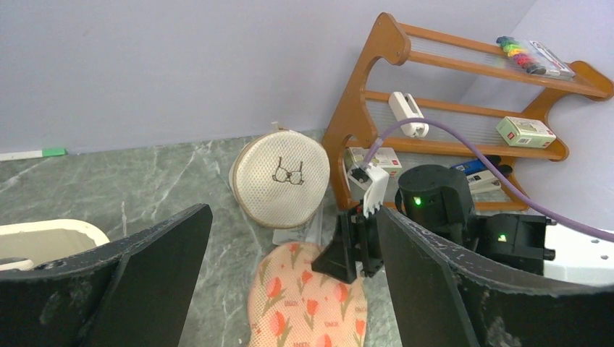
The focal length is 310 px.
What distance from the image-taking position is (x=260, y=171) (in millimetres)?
474

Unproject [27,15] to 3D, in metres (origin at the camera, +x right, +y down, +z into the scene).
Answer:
(-0.344, -0.198, 0.384)

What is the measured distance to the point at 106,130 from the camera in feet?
1.769

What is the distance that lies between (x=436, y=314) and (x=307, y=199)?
17.05 inches

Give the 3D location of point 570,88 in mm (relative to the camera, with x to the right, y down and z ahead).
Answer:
(479, -158, 560)

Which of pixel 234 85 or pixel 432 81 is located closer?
pixel 234 85

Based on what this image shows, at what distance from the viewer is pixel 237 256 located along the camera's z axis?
494 mm

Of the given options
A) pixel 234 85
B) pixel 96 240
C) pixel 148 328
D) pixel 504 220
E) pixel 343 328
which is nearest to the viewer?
pixel 148 328

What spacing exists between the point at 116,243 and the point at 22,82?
0.508m

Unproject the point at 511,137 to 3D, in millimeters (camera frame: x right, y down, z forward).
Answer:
(424, -78, 639)

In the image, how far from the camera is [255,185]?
0.473 meters

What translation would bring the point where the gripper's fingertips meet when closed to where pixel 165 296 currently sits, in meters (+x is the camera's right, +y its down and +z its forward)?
(-0.041, 0.023, -0.045)

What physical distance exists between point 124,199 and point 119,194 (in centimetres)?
1.5

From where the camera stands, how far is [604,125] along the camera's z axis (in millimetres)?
622

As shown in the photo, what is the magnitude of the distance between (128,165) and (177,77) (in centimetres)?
17.9

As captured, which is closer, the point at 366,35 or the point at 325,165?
the point at 325,165

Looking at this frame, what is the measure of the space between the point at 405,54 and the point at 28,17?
48.8 centimetres

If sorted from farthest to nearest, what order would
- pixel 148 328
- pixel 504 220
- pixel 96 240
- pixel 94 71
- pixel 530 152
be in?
pixel 530 152 > pixel 94 71 > pixel 504 220 > pixel 96 240 > pixel 148 328

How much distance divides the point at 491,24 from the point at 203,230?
82.4 cm

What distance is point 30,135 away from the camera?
1.629ft

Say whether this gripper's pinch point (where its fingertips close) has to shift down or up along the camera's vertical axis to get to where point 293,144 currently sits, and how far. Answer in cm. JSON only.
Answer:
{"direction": "up", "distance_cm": 6.7}

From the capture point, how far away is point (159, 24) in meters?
0.447

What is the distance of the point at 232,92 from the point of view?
0.580 meters

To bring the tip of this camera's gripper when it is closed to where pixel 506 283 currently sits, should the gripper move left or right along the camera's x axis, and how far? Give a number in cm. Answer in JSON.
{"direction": "right", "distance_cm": 4.7}

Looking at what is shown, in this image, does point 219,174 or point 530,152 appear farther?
point 530,152

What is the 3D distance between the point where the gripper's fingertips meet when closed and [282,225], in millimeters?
356

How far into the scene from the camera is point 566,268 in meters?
0.280
